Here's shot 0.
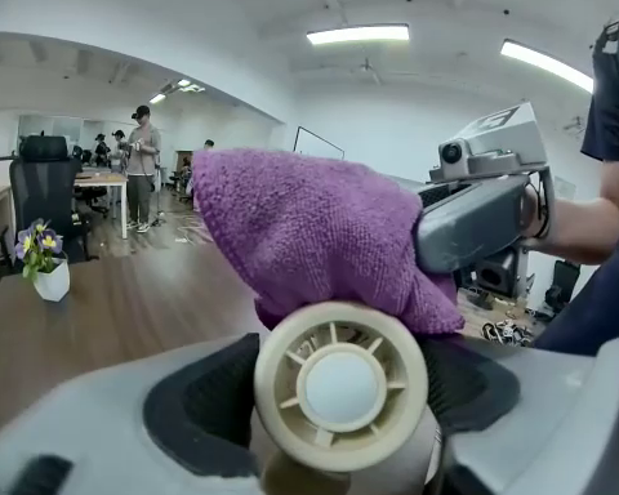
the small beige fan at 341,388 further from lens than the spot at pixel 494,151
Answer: No
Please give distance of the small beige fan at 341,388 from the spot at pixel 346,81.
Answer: In the real scene, the small beige fan at 341,388 and the spot at pixel 346,81 are separated by 416 cm, point to point.
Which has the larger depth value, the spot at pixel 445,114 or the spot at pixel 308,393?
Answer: When the spot at pixel 445,114 and the spot at pixel 308,393 are compared by camera distance, the farther is the spot at pixel 445,114.
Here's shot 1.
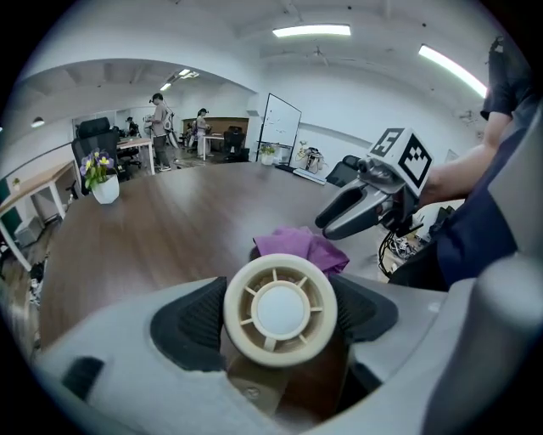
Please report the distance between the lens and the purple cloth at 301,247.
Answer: The depth of the purple cloth at 301,247 is 21 cm.
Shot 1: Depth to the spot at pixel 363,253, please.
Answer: The scene depth at the spot at pixel 363,253 is 28 cm.
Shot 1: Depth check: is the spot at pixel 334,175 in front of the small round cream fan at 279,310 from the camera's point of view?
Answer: No
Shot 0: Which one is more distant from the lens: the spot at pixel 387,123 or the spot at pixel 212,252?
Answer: In terms of distance to the camera, between the spot at pixel 387,123 and the spot at pixel 212,252 the larger belongs to the spot at pixel 387,123.
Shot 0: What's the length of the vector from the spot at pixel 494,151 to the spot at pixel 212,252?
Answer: A string stretched from the spot at pixel 494,151 to the spot at pixel 212,252 would measure 73 cm.
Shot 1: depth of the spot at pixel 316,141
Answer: Relative to the camera, the spot at pixel 316,141 sits at a depth of 282 cm.
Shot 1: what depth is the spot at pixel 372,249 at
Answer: Seen from the camera, the spot at pixel 372,249 lies at a depth of 30 cm.
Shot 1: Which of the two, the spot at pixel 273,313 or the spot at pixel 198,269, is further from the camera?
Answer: As for the spot at pixel 273,313 and the spot at pixel 198,269, the farther away is the spot at pixel 198,269.
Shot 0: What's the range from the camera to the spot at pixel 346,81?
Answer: The estimated depth of the spot at pixel 346,81 from the camera is 282 cm.
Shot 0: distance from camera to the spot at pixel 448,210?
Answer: The spot at pixel 448,210 sits 7 cm from the camera.
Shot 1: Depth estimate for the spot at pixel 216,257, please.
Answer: Measured from the camera, the spot at pixel 216,257 is 20 cm away.
